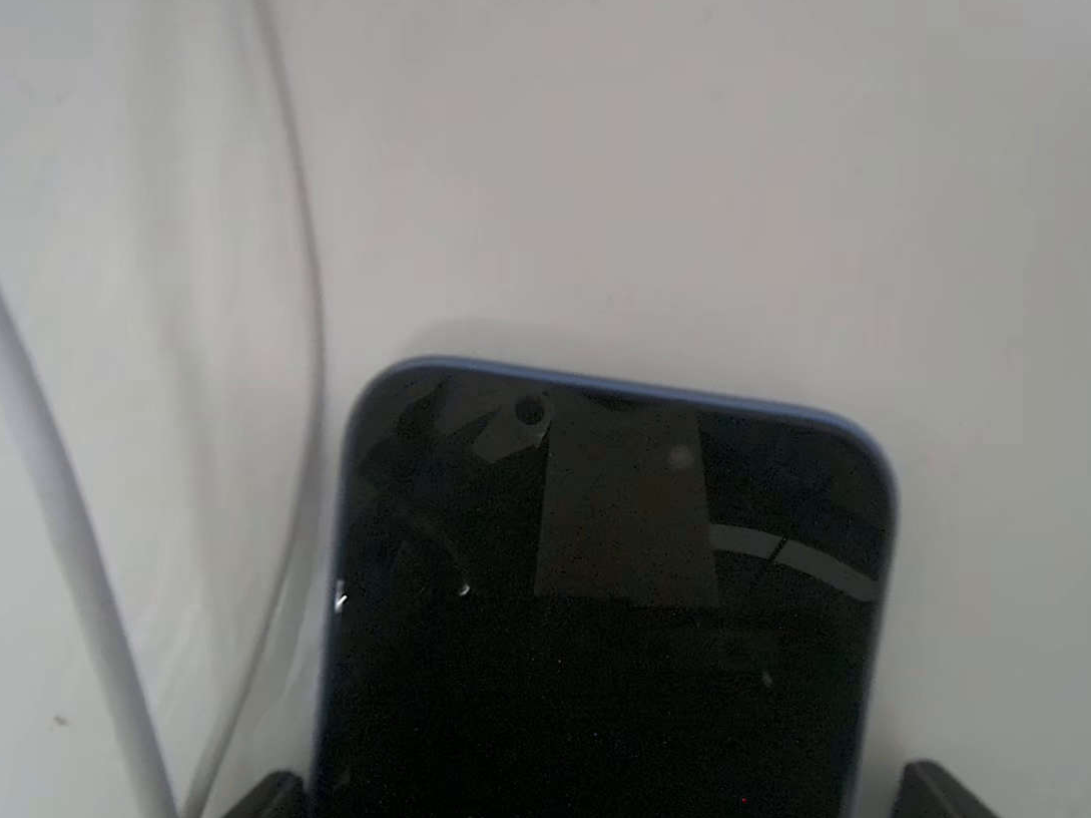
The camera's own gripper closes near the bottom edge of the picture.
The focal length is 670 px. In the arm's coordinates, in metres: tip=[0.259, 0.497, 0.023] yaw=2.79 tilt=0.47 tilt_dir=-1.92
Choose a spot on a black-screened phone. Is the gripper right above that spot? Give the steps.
Black-screened phone: pixel (603, 669)
Spot straight below the gripper: (601, 807)
Error right in the image ≈ 0.000 m
Error up in the image ≈ 0.019 m
Image right, in the arm's axes = (cos(yaw), sin(yaw)) = (cos(2.79), sin(2.79)) = (-0.939, 0.344)
Image up, in the arm's axes = (-sin(yaw), cos(yaw)) = (-0.344, -0.939)
Move = error right × image right + error up × image up = 0.000 × (-0.939, 0.344) + 0.019 × (-0.344, -0.939) = (-0.007, -0.018) m
Target = tip + move = (0.259, 0.497) + (-0.007, -0.018) = (0.252, 0.479) m
Distance to move = √((-0.007)² + (-0.018)²) = 0.019 m
Lined up (within 0.02 m)? 0.019 < 0.02, so yes
